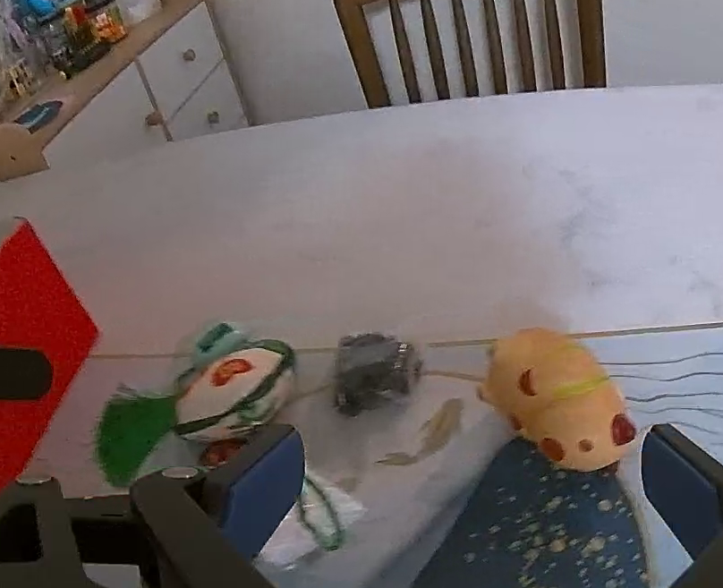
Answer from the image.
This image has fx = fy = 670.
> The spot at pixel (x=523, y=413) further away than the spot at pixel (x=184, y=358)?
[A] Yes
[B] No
B
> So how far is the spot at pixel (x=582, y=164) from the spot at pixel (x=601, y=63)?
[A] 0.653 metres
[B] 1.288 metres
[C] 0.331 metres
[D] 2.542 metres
A
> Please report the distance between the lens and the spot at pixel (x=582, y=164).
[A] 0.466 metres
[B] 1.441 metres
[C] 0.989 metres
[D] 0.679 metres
A
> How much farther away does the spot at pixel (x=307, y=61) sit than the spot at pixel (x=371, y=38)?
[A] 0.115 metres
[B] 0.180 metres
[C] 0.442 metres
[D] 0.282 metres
B
